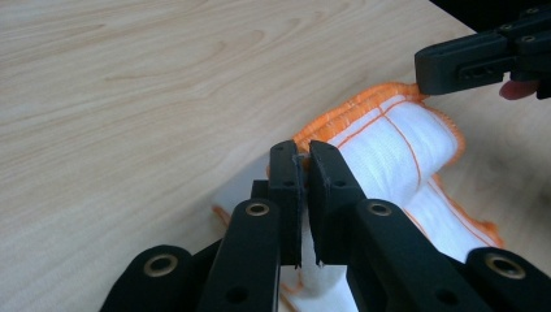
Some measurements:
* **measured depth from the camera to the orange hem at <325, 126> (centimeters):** 13.5
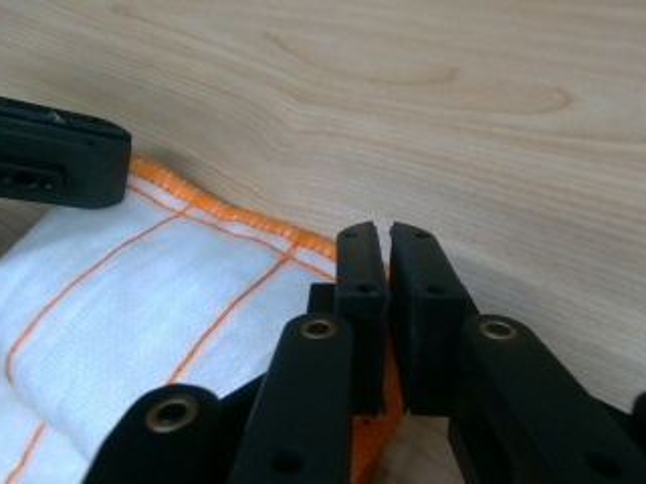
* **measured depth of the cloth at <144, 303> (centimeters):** 12.6
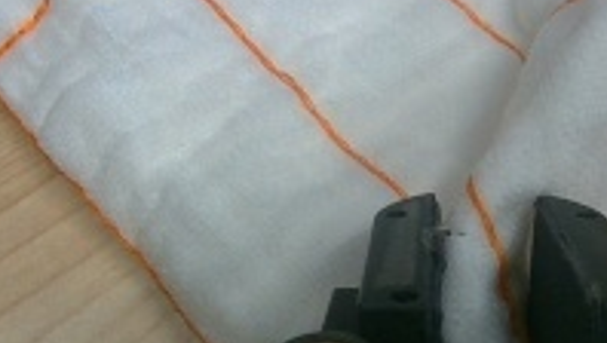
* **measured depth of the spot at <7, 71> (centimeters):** 14.2
